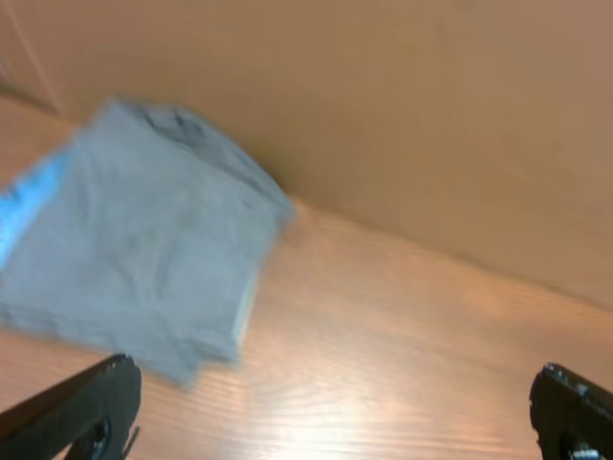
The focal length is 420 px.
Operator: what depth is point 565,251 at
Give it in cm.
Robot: 57.0 cm
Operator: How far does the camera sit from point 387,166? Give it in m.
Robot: 0.520 m
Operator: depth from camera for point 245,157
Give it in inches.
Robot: 22.2 in
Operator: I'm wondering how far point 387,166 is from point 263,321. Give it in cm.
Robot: 25.4 cm
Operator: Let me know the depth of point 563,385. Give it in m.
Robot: 0.079 m
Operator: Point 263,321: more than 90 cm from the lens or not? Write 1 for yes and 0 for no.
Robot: 0
